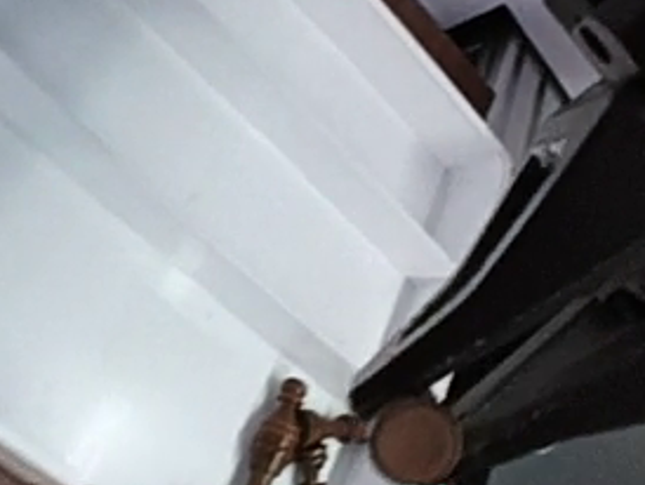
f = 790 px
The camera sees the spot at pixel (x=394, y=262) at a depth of 39.6 cm.
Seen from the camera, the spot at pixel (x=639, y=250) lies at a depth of 12.2 cm.
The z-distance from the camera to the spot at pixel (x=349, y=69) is 40.7 cm.
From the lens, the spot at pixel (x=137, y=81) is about 31.3 cm away.
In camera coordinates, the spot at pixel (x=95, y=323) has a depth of 28.0 cm.
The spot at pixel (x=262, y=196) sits 34.7 cm from the camera.
